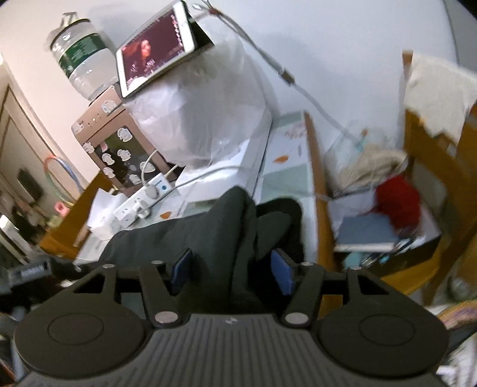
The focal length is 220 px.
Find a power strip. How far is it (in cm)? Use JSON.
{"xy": [138, 204], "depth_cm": 55.0}
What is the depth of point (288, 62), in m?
0.537
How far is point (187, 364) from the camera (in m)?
0.037
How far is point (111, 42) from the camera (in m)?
0.533
